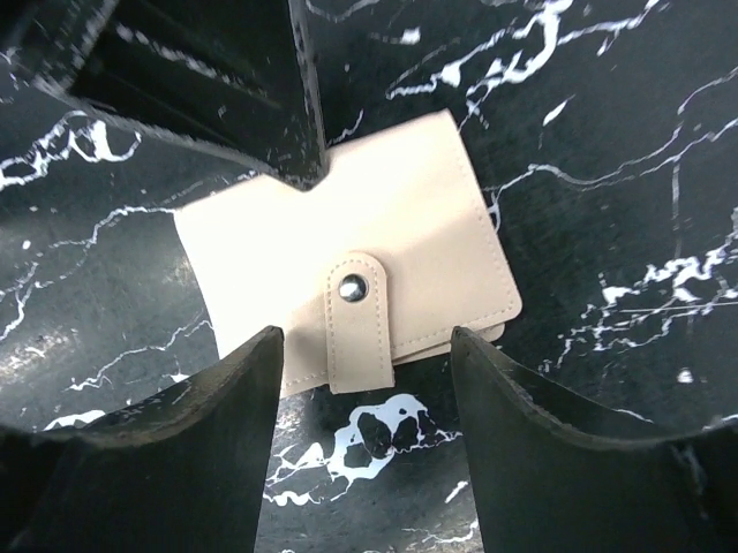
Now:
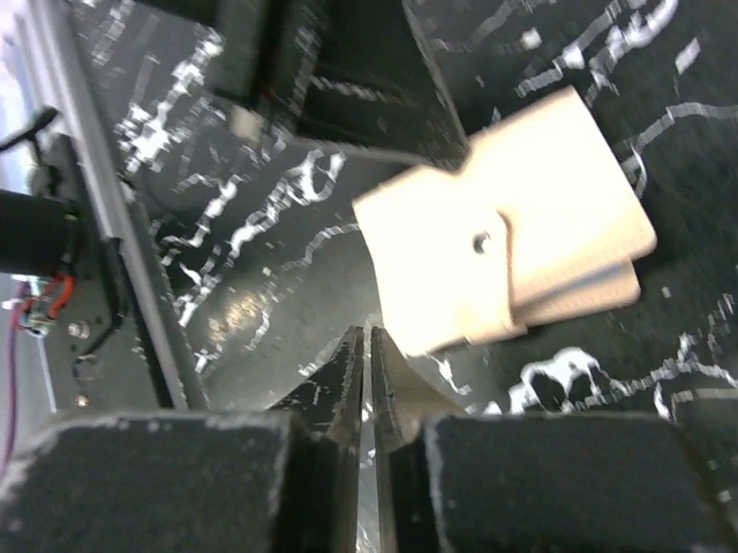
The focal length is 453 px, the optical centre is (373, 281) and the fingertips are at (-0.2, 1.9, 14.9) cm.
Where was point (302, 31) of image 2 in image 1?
out of view
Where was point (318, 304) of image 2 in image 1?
[104, 301]
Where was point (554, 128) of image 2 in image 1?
[422, 155]
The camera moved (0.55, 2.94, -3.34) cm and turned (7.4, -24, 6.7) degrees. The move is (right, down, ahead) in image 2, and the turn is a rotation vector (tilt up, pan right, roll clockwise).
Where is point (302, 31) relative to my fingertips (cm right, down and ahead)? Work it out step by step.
Same point in image 1: out of view, so can't triangulate
Depth ≈ 13.4 cm
Right of the camera = (x − centre x) × depth / focal length = (302 − 373) × 13.4 / 453 = -2.1 cm
Down from the camera = (y − centre y) × depth / focal length = (31 − 281) × 13.4 / 453 = -7.4 cm
From the fingertips = (right, down, depth) − fingertips = (-2.1, -7.4, 13.4) − (-0.2, 1.9, 14.9) = (-1.9, -9.3, -1.5) cm
Would the fingertips close on that exact spot? no
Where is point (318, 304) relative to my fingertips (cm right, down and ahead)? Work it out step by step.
Same point in image 1: (104, 301)
Lens distortion: small
Without the rotation = (104, 301) rotated by (-7.4, 24, -6.7) degrees = (324, 372)
Parallax in y = 372 − 304 = 68 px
Pixels from centre = 372 − 281 = 91 px
Depth = (focal length × move down − pixels from centre × move ahead) / parallax = (453 × 2.94 − 91 × (-3.34)) / 68 = (1331.82 − (-303.94)) / 68 = 1635.76 / 68 = 24.1 cm
Right of the camera = (x − centre x) × depth / focal length = (318 − 373) × 24.1 / 453 = -2.9 cm
Down from the camera = (y − centre y) × depth / focal length = (304 − 281) × 24.1 / 453 = 1.2 cm
From the fingertips = (right, down, depth) − fingertips = (-2.9, 1.2, 24.1) − (-0.2, 1.9, 14.9) = (-2.7, -0.7, 9.2) cm
Would the fingertips close on that exact spot? no
